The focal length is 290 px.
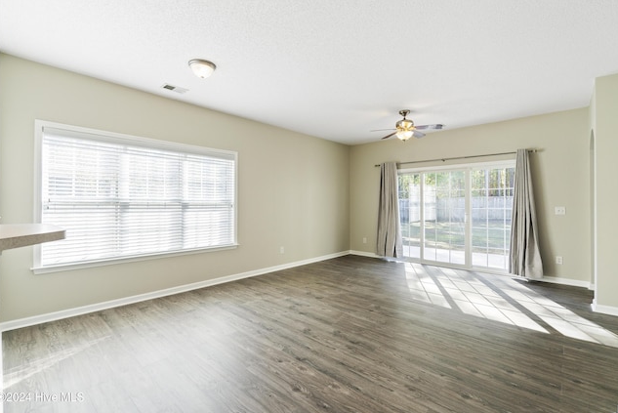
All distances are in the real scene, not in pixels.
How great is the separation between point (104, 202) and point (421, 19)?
395 centimetres

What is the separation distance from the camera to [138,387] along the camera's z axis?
82.1 inches

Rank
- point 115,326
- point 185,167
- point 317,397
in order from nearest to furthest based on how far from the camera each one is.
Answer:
point 317,397 < point 115,326 < point 185,167

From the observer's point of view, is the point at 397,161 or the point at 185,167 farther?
the point at 397,161

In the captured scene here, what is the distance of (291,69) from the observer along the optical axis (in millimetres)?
3306

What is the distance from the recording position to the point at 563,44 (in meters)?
2.79

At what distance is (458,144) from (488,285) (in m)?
2.77

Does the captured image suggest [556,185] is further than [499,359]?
Yes

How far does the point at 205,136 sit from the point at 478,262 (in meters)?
5.52

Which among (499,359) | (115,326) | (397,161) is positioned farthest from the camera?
(397,161)

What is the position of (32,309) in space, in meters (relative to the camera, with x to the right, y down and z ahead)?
(-2.96, 1.10, 3.08)

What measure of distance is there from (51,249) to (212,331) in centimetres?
205

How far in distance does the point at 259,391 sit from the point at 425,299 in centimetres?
277

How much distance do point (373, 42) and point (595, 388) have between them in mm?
3306

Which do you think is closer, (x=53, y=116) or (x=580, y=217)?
(x=53, y=116)

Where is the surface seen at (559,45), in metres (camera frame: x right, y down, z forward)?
(2.43, -1.56, 2.81)

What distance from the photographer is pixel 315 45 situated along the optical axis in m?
2.81

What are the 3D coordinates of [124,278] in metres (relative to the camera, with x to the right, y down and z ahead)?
(-2.38, 0.93, 3.70)

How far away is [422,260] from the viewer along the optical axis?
632cm

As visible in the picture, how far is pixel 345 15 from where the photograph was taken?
2.38 metres

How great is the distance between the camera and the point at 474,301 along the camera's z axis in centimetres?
392

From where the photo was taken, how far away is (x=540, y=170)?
4928 millimetres

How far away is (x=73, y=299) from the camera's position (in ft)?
10.9
